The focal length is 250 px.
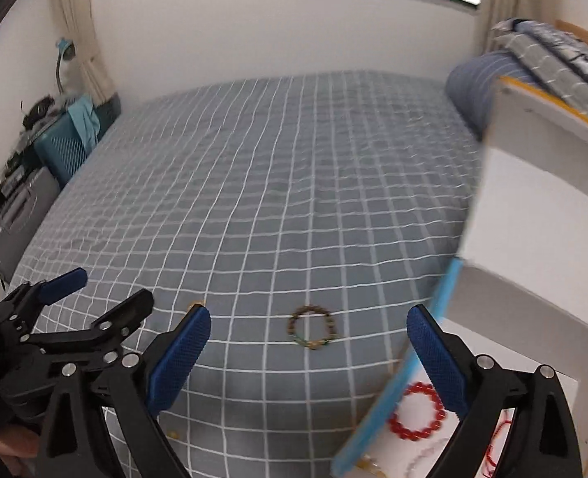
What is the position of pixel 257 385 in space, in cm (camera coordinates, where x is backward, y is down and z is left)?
(-25.3, 16.7, 4.4)

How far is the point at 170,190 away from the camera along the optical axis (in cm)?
54.3

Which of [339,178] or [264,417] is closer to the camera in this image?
[264,417]

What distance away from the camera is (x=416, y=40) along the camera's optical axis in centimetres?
67.6

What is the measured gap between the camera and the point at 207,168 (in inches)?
23.01

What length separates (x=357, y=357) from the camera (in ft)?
0.869

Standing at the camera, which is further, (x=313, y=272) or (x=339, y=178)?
(x=339, y=178)

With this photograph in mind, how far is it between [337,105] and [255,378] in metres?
0.756

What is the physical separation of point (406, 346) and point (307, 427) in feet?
0.495

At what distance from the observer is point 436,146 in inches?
22.21

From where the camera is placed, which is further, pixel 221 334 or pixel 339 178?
pixel 339 178

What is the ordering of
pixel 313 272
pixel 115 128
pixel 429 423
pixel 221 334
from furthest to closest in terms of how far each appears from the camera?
pixel 115 128
pixel 313 272
pixel 221 334
pixel 429 423

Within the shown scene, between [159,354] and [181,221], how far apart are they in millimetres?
429

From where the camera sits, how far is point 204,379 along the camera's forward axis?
261 millimetres

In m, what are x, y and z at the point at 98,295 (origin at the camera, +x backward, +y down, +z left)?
(-0.352, 0.101, 0.359)

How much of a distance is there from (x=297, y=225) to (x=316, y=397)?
0.271 metres

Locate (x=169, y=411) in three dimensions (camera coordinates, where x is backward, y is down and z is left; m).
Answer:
(-0.234, 0.214, 0.160)

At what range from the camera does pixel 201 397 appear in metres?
0.246

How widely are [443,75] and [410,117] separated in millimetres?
421

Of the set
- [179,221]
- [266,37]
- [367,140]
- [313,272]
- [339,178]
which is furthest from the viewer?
[266,37]

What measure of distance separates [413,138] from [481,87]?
295 mm

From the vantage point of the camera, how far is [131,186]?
22.92 inches

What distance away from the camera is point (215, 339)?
0.298 meters
